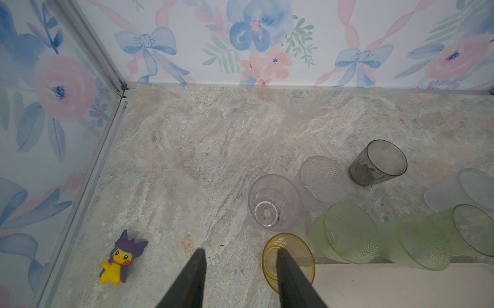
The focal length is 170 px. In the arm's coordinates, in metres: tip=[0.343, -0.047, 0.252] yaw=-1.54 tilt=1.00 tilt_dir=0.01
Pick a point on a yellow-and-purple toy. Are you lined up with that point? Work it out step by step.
Yellow-and-purple toy: pixel (120, 258)
Spot straight below the gripper: (237, 264)
Offset right in the image ≈ -0.185 m
Offset up in the image ≈ 0.009 m
Image right, in the arm's axes = (cos(yaw), sin(yaw)) = (cos(-1.54), sin(-1.54)) = (0.031, -1.000)
Image up, in the arm's axes = (-sin(yaw), cos(yaw)) = (1.000, 0.031)
Move = offset right * image right + offset up * image up = -0.185 * (0.031, -1.000) + 0.009 * (1.000, 0.031) = (0.003, 0.185) m
New position = tip + move = (0.343, -0.047) + (0.003, 0.185) = (0.346, 0.138) m
Length of the move = sqrt(0.003^2 + 0.185^2) = 0.185 m
Lined up (within 0.02 m)? 0.185 >= 0.02, so no
